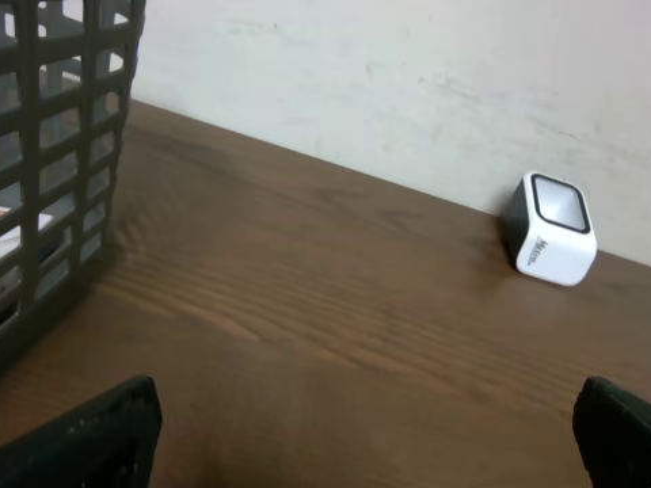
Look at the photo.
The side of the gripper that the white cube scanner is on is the right.
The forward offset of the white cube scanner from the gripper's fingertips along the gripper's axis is 37 cm.
